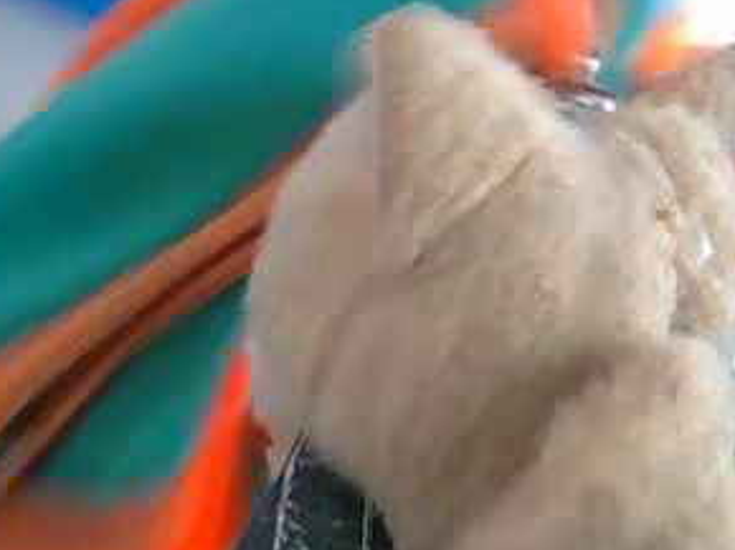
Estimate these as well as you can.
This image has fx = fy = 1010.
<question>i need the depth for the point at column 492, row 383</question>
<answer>6.4 cm.</answer>
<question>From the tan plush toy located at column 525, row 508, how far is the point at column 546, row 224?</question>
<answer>1.9 cm.</answer>
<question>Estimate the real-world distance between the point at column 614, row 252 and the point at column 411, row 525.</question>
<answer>2.3 cm.</answer>
